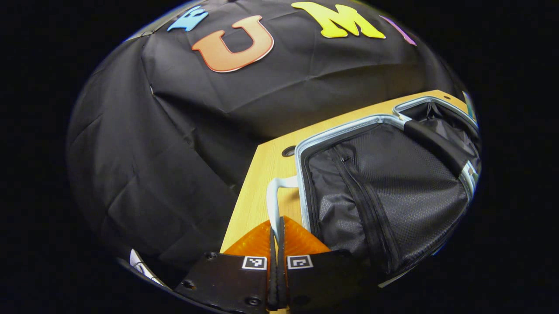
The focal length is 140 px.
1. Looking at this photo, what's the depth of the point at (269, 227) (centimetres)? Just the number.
11.8
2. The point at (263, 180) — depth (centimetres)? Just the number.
33.5
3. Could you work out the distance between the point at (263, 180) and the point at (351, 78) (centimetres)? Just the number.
47.6
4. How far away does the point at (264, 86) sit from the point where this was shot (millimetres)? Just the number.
409
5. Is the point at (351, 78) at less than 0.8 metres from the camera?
yes
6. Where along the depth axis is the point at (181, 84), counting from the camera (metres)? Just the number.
0.381
